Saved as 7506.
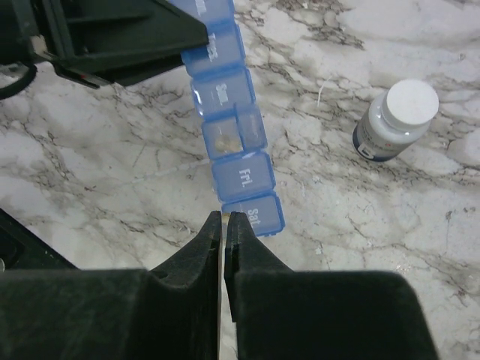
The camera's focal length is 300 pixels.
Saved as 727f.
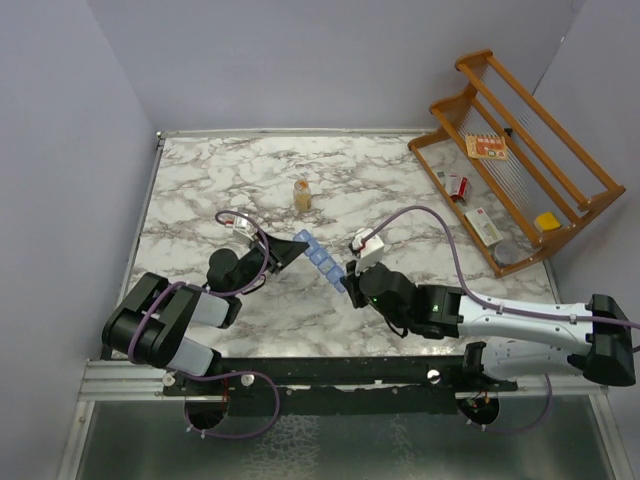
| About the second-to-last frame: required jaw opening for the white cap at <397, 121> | 0.041 m |
